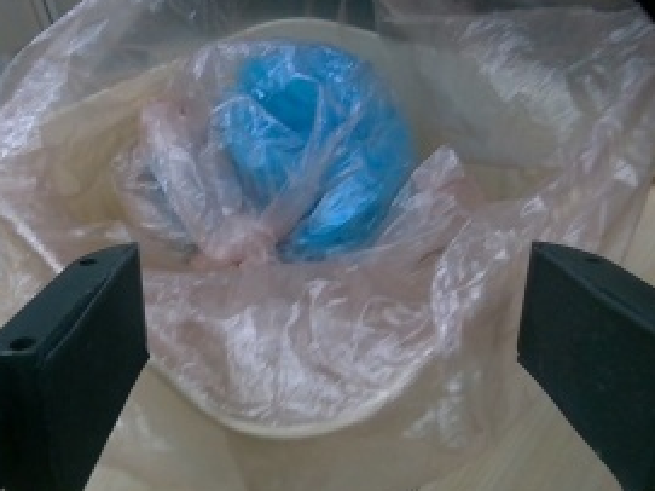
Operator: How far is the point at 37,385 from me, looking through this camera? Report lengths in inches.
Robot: 2.5 in
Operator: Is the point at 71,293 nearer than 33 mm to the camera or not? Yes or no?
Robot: no
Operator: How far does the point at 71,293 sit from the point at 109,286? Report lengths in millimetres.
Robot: 6 mm
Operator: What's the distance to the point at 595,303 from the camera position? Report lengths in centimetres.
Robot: 8.3 cm
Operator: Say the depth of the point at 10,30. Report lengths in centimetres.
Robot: 138.3 cm
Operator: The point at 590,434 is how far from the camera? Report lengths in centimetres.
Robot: 8.5 cm
